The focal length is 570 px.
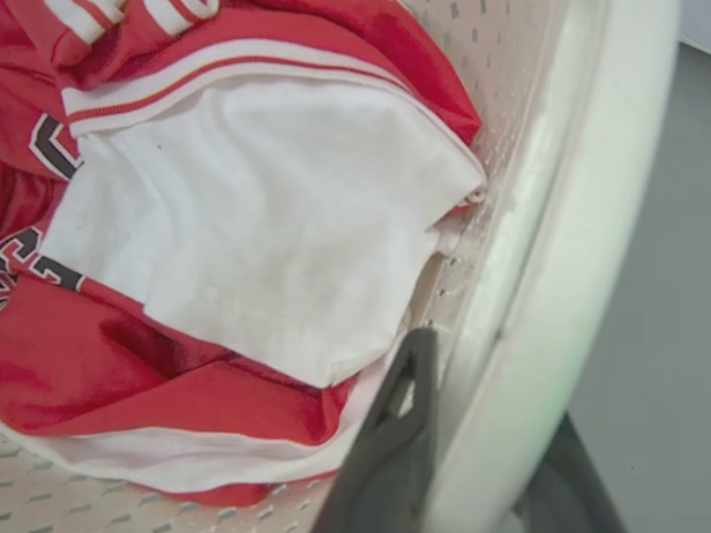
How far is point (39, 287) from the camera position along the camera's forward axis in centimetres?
23.9

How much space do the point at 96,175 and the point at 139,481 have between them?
4.52 inches

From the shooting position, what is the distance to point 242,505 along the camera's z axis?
0.733 feet

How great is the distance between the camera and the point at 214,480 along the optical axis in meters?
0.217

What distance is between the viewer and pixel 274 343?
219 mm

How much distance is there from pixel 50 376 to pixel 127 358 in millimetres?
29

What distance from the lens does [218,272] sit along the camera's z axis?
0.722 ft

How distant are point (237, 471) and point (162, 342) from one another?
5.9 cm

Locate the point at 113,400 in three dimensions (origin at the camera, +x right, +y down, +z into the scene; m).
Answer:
(-0.089, 0.050, 0.228)

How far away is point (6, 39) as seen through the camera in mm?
268

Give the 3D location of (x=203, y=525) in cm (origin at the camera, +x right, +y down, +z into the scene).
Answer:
(-5.3, 9.1, 20.6)

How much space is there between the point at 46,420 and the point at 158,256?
0.073 meters

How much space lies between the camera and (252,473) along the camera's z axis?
21.5 centimetres

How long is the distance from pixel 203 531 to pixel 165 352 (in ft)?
0.232

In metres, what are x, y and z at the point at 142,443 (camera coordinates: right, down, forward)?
(-0.078, 0.066, 0.225)

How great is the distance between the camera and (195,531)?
0.203 meters

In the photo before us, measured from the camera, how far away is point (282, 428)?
0.710 ft
